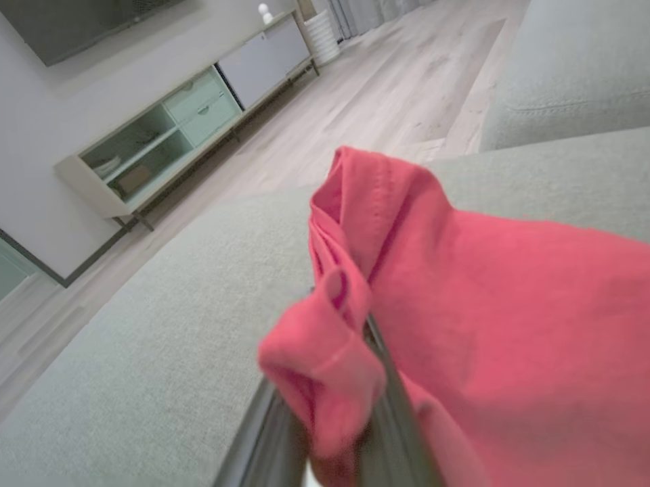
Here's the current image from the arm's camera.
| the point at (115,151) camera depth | 1.84m |
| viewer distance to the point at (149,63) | 2.11m |
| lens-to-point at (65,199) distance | 1.76m |
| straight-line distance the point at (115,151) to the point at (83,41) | 0.57m |
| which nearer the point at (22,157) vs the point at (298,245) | the point at (298,245) |
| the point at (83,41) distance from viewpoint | 1.77m |
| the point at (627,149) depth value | 0.21m |
